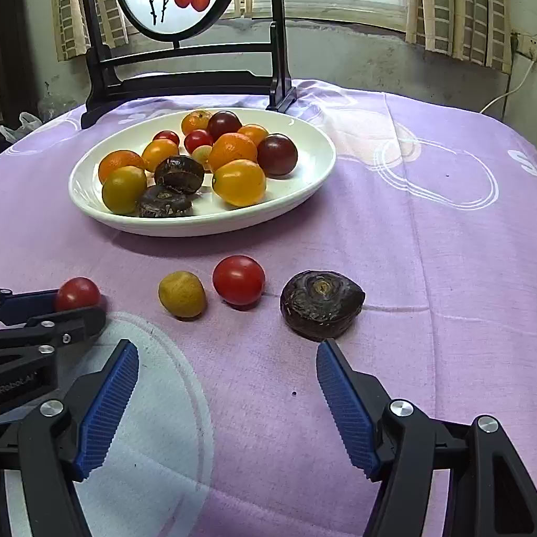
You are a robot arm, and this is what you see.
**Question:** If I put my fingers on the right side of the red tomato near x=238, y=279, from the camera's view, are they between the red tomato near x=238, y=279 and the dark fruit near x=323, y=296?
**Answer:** yes

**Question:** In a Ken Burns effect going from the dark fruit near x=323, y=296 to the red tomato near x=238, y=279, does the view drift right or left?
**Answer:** left

